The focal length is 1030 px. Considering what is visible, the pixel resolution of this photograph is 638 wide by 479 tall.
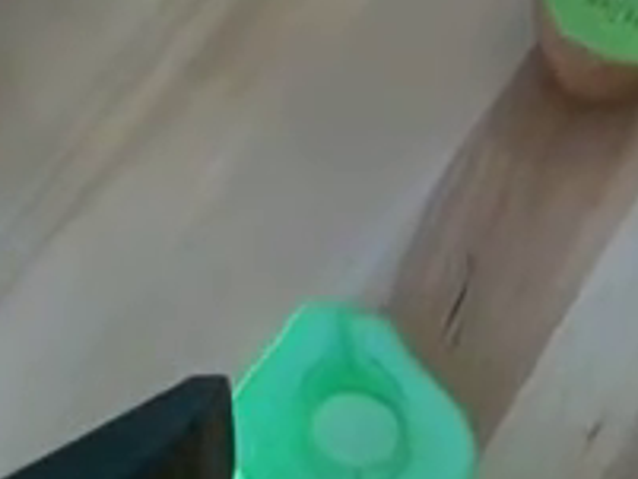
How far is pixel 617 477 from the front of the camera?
218mm

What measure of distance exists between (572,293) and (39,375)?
12.1 centimetres

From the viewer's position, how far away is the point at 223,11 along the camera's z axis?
27.2 cm

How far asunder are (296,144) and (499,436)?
0.284 ft

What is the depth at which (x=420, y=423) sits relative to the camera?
20.4cm

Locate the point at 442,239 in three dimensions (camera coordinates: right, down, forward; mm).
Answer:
(30, 0, 244)

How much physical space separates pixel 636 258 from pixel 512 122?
0.154ft

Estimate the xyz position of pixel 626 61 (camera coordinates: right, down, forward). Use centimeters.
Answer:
(7.0, -4.0, 22.6)

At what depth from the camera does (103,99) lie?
0.858 feet

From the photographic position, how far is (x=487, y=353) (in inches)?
9.11

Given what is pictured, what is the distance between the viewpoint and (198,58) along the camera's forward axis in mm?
266

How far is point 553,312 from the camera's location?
23.5 centimetres

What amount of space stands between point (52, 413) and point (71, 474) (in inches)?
5.96

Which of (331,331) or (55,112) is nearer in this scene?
(331,331)

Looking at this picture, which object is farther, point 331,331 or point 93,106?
point 93,106

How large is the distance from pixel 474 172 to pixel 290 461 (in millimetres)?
93

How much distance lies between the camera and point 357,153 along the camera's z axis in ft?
0.832

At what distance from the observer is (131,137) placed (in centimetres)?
25.6

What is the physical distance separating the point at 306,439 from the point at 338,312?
1.41 inches

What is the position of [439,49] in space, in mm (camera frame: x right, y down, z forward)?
(32, -49, 266)
